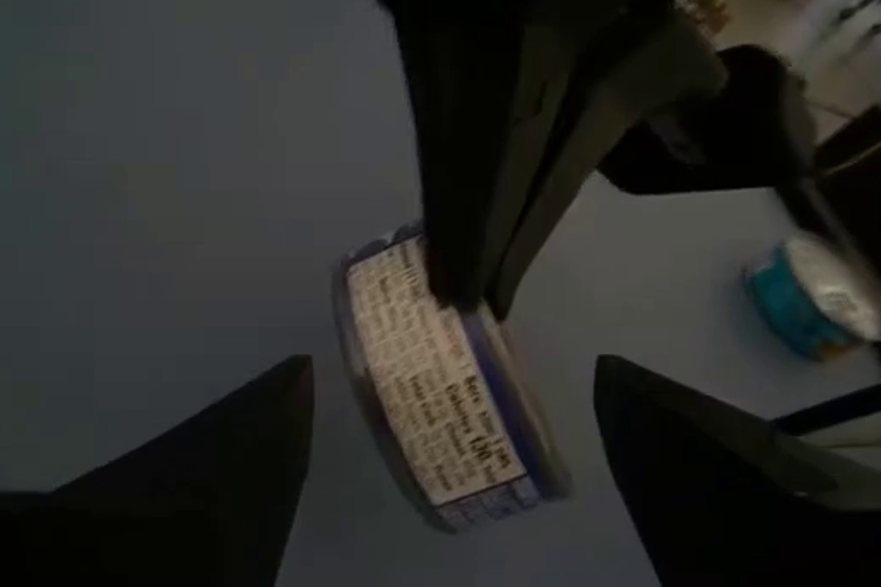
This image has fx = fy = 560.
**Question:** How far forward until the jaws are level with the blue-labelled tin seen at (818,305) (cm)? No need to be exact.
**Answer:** Approximately 22cm.

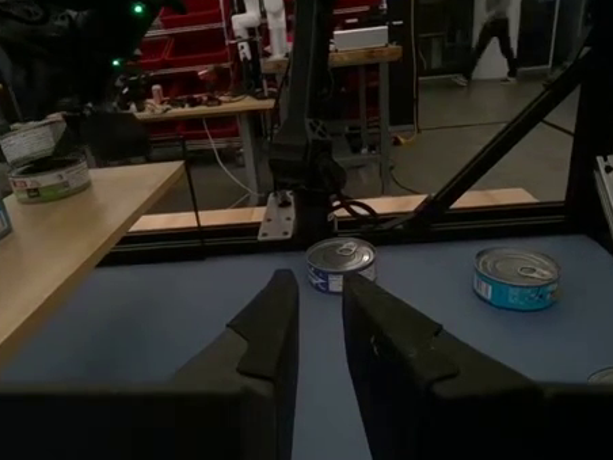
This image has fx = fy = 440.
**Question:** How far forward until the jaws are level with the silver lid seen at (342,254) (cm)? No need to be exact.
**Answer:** Approximately 40cm.

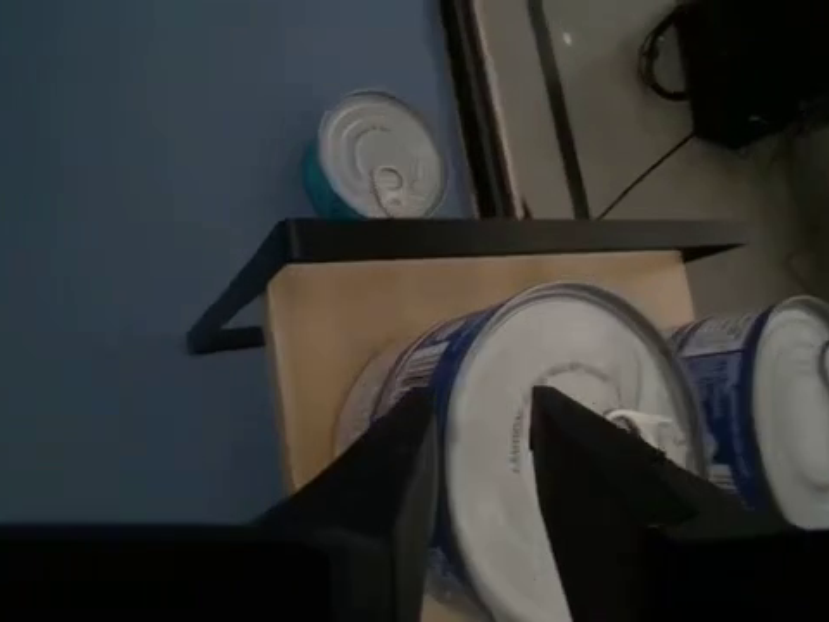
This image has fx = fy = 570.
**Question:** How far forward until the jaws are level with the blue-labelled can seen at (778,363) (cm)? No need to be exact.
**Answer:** Approximately 7cm.

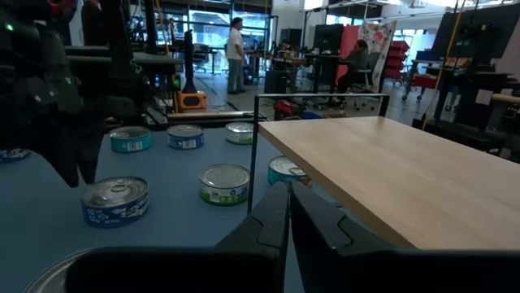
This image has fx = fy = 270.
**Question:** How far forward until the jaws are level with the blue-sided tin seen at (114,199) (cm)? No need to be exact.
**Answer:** Approximately 21cm.

